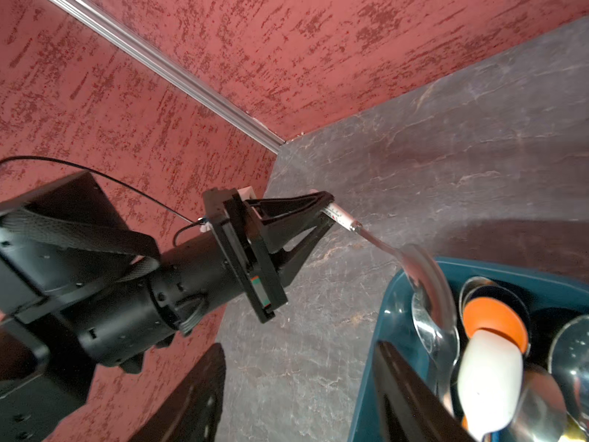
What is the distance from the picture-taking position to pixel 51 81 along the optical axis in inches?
18.74

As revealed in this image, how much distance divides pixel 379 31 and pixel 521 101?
201mm

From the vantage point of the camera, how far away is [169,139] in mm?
600

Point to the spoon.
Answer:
(361, 230)

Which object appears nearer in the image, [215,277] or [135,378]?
[215,277]

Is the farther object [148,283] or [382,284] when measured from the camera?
[382,284]

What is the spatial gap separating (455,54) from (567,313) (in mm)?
327

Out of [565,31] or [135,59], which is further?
[135,59]

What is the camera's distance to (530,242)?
220mm

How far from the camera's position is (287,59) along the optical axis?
17.86 inches

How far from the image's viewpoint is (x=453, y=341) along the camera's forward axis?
0.213m

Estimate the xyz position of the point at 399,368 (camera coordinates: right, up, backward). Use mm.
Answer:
(34, -44, -79)

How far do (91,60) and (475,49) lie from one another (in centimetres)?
69.2

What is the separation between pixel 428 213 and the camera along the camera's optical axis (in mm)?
304

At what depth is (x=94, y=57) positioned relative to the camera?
1.681 feet

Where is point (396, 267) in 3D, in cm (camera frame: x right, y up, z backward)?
(13.0, -5.5, -31.3)

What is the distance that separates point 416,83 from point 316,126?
0.265m

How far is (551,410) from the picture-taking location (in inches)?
6.12
